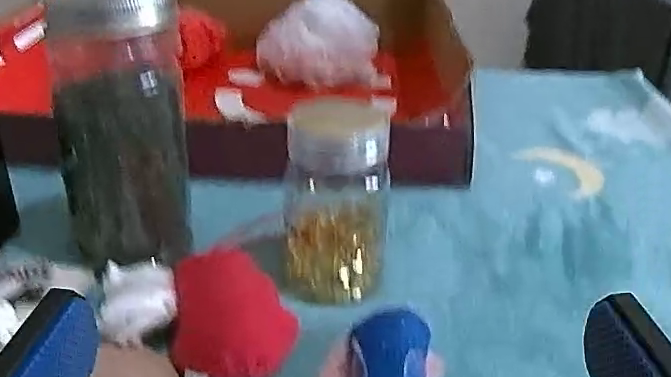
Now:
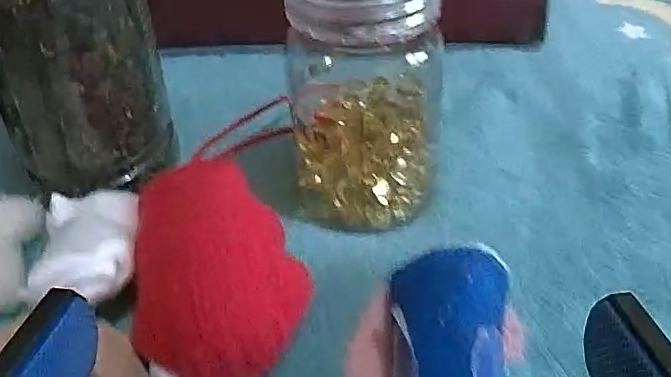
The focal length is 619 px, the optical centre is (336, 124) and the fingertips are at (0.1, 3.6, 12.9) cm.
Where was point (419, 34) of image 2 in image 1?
[375, 169]
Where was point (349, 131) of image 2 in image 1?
[324, 234]
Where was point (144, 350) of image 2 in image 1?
[181, 361]
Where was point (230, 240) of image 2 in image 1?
[245, 293]
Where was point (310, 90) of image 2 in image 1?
[299, 205]
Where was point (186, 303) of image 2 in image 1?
[213, 330]
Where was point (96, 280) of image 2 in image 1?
[151, 314]
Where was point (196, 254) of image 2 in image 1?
[222, 299]
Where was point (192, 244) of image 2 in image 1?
[218, 293]
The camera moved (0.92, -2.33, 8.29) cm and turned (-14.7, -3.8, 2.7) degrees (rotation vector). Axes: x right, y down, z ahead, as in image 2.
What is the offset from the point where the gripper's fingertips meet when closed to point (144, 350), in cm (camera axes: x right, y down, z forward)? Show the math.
In image 1: (181, 361)
Lens distortion: significant, but it mostly cancels in the depth
With the camera's turn undone = (181, 361) rotated by (14.7, 3.8, -2.7) degrees = (239, 195)
Parallax in y = 195 − 350 = -155 px
Pixels from centre = 195 − 124 = 71 px
Depth = (focal length × move down − pixels from centre × move ahead) / parallax = (619 × (-2.33) − 71 × 8.29) / (-155) = (-1442.27 − 588.59) / (-155) = -2030.86 / (-155) = 13.1 cm
Right of the camera ≈ -4.4 cm
Down from the camera ≈ 5.2 cm
Offset = (right, down, depth) − fingertips = (-4.4, 5.2, 13.1) − (0.1, 3.6, 12.9) = (-4.5, 1.6, 0.2) cm
Would the fingertips close on that exact spot? maybe
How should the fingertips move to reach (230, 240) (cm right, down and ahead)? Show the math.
In image 1: (245, 293)
Lens distortion: small
With the camera's turn undone = (245, 293) rotated by (14.7, 3.8, -2.7) degrees = (293, 133)
Parallax in y = 133 − 240 = -107 px
Pixels from centre = 133 − 124 = 9 px
Depth = (focal length × move down − pixels from centre × move ahead) / parallax = (619 × (-2.33) − 9 × 8.29) / (-107) = (-1442.27 − 74.61) / (-107) = -1516.88 / (-107) = 14.2 cm
Right of the camera = (x − centre x) × depth / focal length = (230 − 336) × 14.2 / 619 = -2.4 cm
Down from the camera = (y − centre y) × depth / focal length = (240 − 124) × 14.2 / 619 = 2.7 cm
Offset = (right, down, depth) − fingertips = (-2.4, 2.7, 14.2) − (0.1, 3.6, 12.9) = (-2.5, -0.9, 1.3) cm
Would the fingertips close on that exact spot? maybe
